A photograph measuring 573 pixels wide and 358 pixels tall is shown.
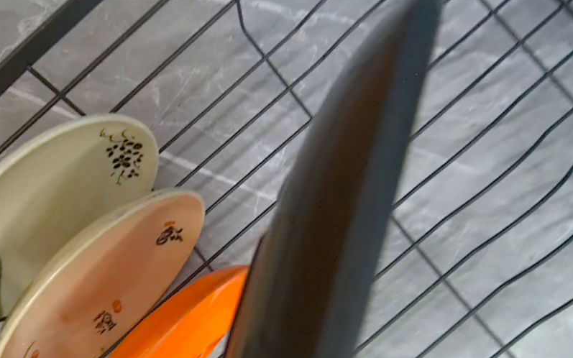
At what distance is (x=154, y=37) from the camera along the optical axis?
37.5 centimetres

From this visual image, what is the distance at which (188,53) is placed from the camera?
0.37 metres

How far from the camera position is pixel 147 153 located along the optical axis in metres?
0.30

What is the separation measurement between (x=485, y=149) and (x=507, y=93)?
40 mm

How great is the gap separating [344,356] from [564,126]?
36.4 cm

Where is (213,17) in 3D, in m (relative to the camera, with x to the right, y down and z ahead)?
(-0.060, -0.115, 0.379)

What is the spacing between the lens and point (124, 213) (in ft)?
0.81

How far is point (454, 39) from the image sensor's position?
1.252ft

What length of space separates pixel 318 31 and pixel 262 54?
0.04 m

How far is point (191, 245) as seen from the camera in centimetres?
32.5

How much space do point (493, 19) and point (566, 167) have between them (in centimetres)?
10.9

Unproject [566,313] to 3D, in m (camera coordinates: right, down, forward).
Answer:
(0.183, 0.086, 0.354)

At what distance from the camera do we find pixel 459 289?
0.35m

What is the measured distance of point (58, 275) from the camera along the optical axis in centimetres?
23.0

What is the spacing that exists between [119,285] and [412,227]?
207 mm

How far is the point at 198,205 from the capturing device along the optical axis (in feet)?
0.95

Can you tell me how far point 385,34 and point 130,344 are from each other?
193mm

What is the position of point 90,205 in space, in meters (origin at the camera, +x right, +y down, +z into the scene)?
(-0.121, 0.015, 0.280)
